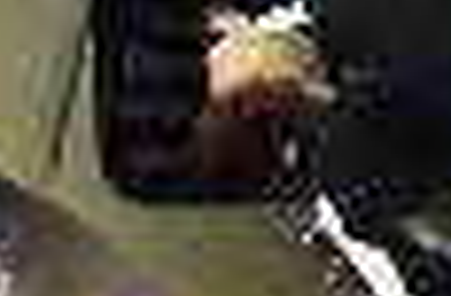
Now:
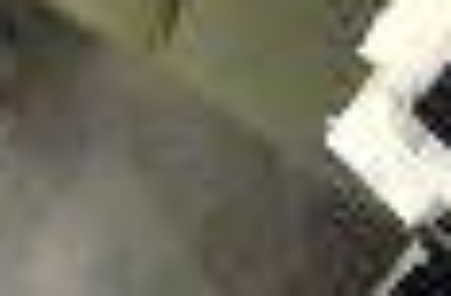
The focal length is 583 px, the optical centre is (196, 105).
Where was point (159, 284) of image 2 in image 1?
out of view
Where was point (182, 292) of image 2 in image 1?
out of view
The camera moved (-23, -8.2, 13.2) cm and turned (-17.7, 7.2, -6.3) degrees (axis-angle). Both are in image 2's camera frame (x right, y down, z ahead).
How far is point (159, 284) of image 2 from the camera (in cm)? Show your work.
Match in image 1: out of view, so can't triangulate
Depth by eye ≈ 111.9 cm
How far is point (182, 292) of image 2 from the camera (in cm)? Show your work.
Match in image 1: out of view, so can't triangulate
Depth by eye ≈ 109.7 cm
